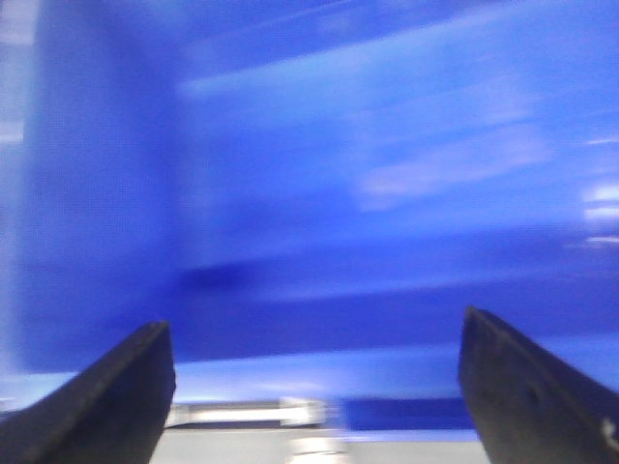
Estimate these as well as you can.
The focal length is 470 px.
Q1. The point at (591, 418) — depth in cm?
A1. About 7.0 cm

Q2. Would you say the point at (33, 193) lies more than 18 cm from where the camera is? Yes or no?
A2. Yes

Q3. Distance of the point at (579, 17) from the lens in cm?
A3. About 32.4 cm

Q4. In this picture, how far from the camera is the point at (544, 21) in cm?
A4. About 33.2 cm

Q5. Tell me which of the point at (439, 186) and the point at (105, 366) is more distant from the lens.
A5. The point at (439, 186)

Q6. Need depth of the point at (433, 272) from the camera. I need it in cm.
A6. About 33.2 cm

